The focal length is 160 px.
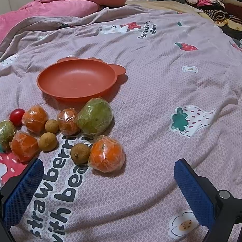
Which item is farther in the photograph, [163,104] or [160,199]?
[163,104]

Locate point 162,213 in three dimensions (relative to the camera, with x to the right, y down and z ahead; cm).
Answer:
(4.5, 9.7, 14.5)

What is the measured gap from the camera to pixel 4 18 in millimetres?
413

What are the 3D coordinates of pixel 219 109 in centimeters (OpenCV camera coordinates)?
(15.7, -1.7, 22.2)

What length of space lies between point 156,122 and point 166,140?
32mm

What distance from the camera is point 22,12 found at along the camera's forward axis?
45.0 cm

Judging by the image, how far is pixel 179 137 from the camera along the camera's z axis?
0.656 ft

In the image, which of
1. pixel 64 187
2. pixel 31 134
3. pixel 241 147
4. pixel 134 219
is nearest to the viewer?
pixel 134 219

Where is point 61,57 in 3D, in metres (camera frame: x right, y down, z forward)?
(-0.148, -0.158, 0.360)

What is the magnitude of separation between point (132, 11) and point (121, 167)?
78.5cm

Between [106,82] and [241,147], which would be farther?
[106,82]

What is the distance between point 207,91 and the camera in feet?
0.86

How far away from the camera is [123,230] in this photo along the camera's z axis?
5.45 inches

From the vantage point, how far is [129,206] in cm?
15.0

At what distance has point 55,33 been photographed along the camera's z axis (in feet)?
1.52

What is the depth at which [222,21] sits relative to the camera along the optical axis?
1.09m

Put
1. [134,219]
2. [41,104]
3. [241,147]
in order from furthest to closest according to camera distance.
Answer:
[41,104], [241,147], [134,219]

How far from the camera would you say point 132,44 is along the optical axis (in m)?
0.40

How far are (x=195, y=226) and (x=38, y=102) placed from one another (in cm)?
30.2

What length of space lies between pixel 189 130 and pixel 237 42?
157.6 centimetres

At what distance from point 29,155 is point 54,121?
6.4cm

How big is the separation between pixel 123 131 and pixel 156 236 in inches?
5.42
